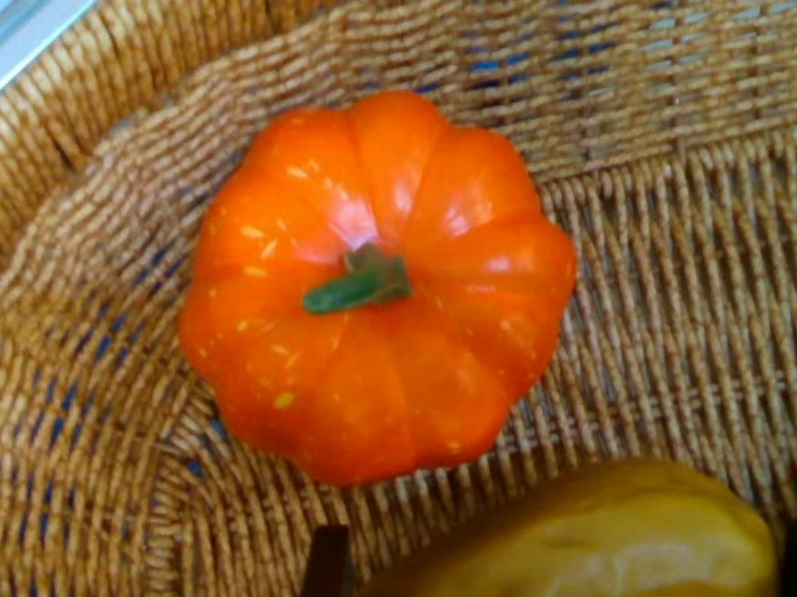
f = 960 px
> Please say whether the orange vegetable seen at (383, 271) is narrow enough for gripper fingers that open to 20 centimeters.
yes
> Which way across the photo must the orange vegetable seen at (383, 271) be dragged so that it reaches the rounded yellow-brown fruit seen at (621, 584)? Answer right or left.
right
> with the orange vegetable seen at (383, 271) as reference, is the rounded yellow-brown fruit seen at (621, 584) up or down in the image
down
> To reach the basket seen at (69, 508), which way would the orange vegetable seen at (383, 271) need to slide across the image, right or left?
left
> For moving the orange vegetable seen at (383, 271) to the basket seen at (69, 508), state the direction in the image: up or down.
down
